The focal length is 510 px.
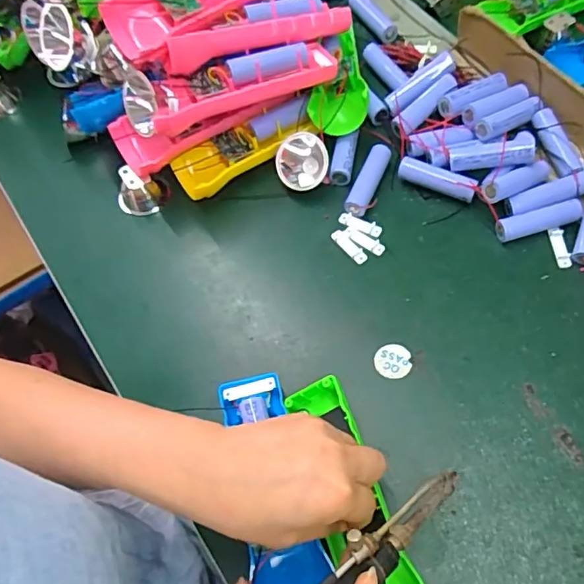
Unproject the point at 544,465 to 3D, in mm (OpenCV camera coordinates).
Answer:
(170, 116, 316)

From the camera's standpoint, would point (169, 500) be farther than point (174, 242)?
No

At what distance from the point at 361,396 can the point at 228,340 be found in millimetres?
112

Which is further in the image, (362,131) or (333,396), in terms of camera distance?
(362,131)

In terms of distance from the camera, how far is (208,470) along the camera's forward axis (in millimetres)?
251

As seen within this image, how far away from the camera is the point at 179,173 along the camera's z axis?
0.470 m

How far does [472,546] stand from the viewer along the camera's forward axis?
298mm

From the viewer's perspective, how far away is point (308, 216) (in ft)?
1.470

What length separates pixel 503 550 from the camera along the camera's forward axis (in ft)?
0.963

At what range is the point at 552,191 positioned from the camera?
1.327 ft

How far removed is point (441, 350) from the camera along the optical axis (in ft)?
1.206

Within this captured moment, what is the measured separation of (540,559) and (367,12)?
0.517 metres

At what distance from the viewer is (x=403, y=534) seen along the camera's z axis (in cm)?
26.1

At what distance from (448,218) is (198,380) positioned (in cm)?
24.0

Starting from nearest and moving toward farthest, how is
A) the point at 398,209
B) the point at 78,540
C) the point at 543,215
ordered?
the point at 78,540 → the point at 543,215 → the point at 398,209

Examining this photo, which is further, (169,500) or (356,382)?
(356,382)

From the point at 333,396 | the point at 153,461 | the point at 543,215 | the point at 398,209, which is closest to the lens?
the point at 153,461

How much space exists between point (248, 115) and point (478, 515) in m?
0.368

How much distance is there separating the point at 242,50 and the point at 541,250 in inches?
11.07

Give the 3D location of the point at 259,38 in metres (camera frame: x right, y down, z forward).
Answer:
(-0.022, -0.194, 0.441)

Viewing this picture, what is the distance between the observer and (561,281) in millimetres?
382

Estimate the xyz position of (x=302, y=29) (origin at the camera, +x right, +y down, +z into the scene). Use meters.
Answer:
(0.013, -0.207, 0.452)

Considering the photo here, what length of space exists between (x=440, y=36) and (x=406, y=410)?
0.397 meters
